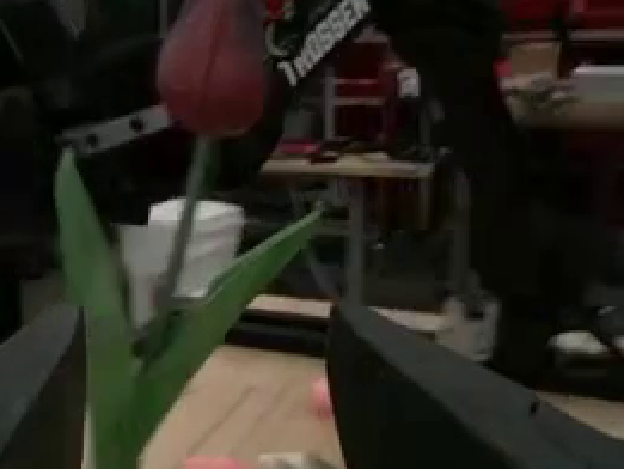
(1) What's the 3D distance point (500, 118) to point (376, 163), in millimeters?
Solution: about 2240 millimeters
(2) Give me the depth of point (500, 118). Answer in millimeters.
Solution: about 648 millimeters
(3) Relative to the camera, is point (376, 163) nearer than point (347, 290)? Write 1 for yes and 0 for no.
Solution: 1
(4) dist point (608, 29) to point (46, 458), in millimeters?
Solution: about 4111 millimeters
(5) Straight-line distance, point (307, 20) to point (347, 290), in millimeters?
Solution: about 2978 millimeters
